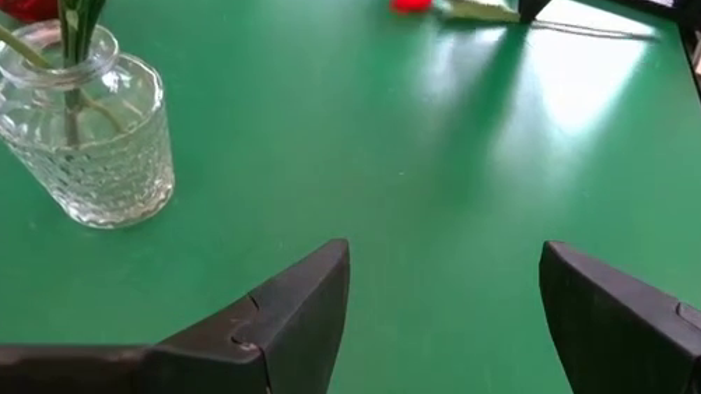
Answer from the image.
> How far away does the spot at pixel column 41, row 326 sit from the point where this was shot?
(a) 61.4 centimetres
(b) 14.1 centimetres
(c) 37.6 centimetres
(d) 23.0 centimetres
(d) 23.0 centimetres
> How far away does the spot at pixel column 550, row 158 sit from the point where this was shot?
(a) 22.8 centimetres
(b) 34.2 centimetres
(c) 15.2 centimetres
(b) 34.2 centimetres
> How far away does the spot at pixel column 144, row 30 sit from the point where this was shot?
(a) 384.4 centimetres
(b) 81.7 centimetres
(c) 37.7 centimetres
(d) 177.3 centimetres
(c) 37.7 centimetres
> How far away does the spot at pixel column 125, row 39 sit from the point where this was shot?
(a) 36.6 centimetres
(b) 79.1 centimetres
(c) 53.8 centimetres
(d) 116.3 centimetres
(a) 36.6 centimetres
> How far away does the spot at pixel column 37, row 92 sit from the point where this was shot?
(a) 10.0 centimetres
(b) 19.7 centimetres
(b) 19.7 centimetres
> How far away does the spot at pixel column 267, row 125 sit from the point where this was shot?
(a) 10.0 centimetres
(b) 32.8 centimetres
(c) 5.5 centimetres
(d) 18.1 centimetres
(b) 32.8 centimetres
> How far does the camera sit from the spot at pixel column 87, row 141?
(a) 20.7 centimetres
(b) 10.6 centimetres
(a) 20.7 centimetres
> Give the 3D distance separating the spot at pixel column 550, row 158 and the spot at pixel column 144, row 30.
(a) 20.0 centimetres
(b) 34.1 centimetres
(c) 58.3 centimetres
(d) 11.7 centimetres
(b) 34.1 centimetres
